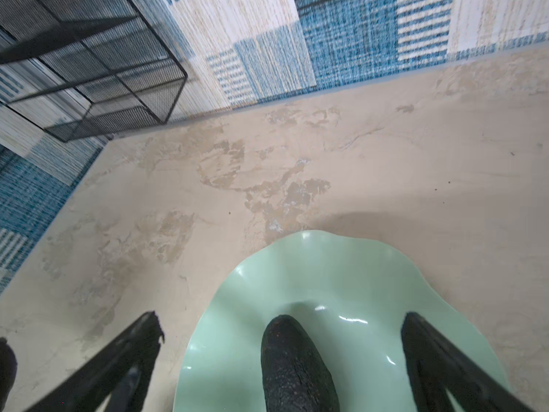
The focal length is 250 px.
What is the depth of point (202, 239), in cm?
36.5
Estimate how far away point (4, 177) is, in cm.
55.3
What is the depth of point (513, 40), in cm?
35.8
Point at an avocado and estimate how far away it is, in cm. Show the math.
Position in the image: (298, 383)
Edge pixels: (261, 368), (323, 362)
Size in pixels = sqrt((323 - 261)**2 + (368 - 362)**2) = 62 px
True size ~ 5.0 cm
Distance from the camera = focal length * true size / size in pixels = 250 * 5.0 / 62 = 20.2 cm
